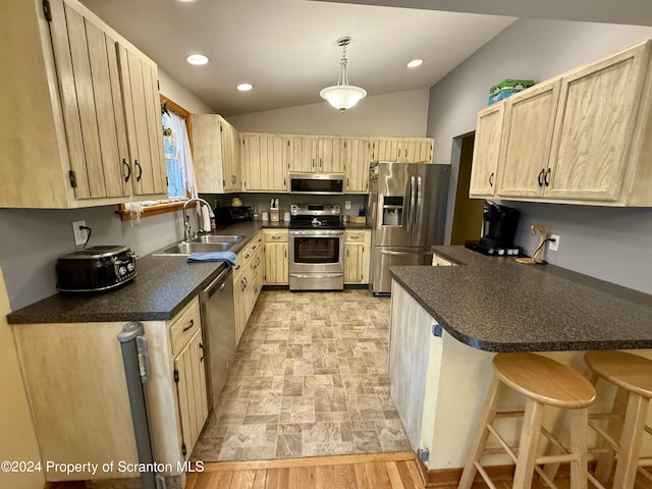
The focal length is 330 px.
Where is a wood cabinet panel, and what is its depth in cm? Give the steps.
Location: (597, 127)
Opposite edges: (573, 197), (623, 52)
Span in the image = √((623 − 573)² + (197 − 52)²) = 153 px
True span ≈ 70.7 cm
Distance = focal length × true span / span in the image = 330 × 70.7 / 153 = 152.5 cm
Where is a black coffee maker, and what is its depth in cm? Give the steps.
Location: (497, 230)
Opposite edges: (490, 254), (504, 206)
Span in the image = √((504 − 490)² + (254 − 206)²) = 50 px
True span ≈ 35.4 cm
Distance = focal length × true span / span in the image = 330 × 35.4 / 50 = 233.6 cm
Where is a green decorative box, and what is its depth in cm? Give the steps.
Location: (507, 89)
Opposite edges: (489, 96), (533, 80)
Span in the image = √((533 − 489)² + (96 − 80)²) = 47 px
True span ≈ 30.3 cm
Distance = focal length × true span / span in the image = 330 × 30.3 / 47 = 212.7 cm
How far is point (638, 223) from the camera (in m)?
1.618
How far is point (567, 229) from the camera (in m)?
1.970
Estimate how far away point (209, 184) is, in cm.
311.4
